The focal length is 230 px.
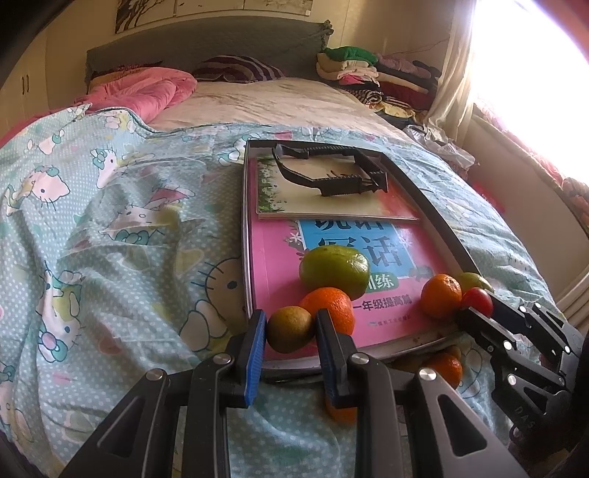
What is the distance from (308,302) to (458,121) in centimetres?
191.6

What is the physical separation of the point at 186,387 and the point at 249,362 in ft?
0.083

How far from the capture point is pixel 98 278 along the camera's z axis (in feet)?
0.464

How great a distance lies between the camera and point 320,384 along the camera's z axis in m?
0.134

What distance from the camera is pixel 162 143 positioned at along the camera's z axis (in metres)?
0.336

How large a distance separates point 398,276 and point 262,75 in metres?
1.491

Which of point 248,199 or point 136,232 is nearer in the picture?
point 136,232

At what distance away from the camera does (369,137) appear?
463mm

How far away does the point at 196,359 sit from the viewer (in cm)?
11.8

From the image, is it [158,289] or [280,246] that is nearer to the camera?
[158,289]

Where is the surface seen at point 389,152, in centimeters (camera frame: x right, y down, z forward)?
(21.7, -23.6, 43.3)

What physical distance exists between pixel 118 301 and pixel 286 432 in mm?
146

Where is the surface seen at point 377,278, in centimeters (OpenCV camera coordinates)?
(7.7, 2.0, 19.5)

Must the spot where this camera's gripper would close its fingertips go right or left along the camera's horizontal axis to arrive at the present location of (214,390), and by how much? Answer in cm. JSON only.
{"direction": "left", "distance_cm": 2.4}

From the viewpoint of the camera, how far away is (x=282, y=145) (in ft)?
0.948

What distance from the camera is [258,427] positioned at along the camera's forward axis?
0.327ft

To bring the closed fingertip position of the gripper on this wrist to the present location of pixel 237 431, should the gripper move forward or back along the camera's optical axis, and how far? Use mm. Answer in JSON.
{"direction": "back", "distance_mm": 33}

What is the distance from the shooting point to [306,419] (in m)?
0.117

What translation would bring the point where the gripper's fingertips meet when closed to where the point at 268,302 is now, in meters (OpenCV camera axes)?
(-0.018, -0.001, 0.037)

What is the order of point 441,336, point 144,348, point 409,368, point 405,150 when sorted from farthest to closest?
point 405,150, point 441,336, point 409,368, point 144,348

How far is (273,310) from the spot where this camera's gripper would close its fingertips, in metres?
0.036

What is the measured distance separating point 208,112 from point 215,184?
0.427m

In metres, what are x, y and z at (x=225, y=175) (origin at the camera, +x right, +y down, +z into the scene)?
(-0.086, -0.105, 0.267)

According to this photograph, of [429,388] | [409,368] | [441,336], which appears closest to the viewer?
[429,388]

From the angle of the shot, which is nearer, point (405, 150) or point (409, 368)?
point (409, 368)

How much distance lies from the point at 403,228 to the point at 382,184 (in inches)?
2.35

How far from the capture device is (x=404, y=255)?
0.219 m
